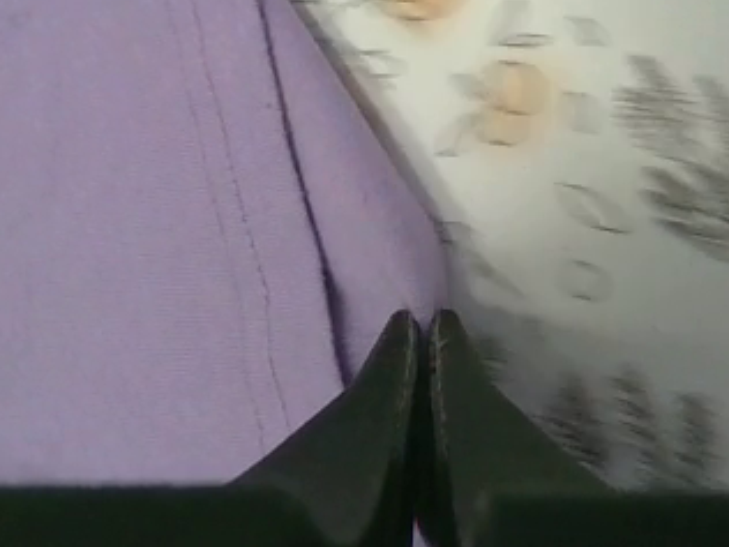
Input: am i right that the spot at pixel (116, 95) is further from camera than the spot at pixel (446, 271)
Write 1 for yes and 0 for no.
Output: 1
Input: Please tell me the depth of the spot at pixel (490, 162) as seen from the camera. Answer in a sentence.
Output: From where the picture was taken, the spot at pixel (490, 162) is about 0.145 m away.
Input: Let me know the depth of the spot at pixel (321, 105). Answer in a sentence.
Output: Seen from the camera, the spot at pixel (321, 105) lies at a depth of 0.157 m.
